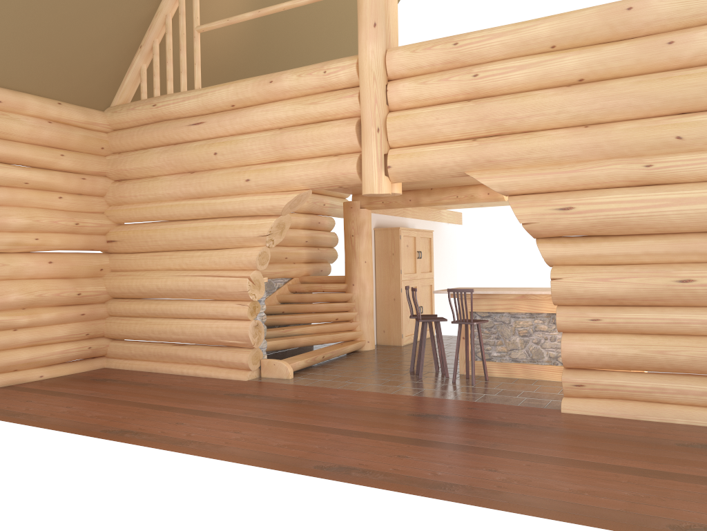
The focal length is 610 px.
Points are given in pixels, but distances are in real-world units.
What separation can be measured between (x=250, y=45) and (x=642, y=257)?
28.1 feet

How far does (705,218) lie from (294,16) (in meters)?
9.00

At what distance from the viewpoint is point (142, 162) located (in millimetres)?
10039

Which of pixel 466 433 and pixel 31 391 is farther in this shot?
pixel 31 391

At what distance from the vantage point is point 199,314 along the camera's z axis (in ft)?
31.2

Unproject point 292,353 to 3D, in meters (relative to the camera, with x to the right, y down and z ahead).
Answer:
(-1.17, 1.68, 11.67)

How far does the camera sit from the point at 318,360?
1013 centimetres

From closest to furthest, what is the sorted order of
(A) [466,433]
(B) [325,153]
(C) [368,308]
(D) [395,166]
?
(A) [466,433]
(D) [395,166]
(B) [325,153]
(C) [368,308]

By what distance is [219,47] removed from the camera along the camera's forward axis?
37.6 ft

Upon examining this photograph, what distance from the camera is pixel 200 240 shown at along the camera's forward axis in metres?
9.57

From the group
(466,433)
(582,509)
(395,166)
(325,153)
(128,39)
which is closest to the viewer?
(582,509)

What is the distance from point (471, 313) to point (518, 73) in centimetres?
317

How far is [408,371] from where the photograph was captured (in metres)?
9.52

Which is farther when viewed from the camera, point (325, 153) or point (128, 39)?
point (128, 39)

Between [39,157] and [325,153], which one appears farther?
[39,157]

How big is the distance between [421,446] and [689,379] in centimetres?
295

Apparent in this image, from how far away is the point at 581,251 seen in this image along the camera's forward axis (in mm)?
6836

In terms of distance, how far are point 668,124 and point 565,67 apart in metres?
1.29

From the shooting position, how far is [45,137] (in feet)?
31.2

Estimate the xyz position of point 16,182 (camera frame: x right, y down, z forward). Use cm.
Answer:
(-501, -124, 912)

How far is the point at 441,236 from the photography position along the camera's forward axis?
16.1 metres

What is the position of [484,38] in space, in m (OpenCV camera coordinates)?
(1.56, -2.70, 7.29)

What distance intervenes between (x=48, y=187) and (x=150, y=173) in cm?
155
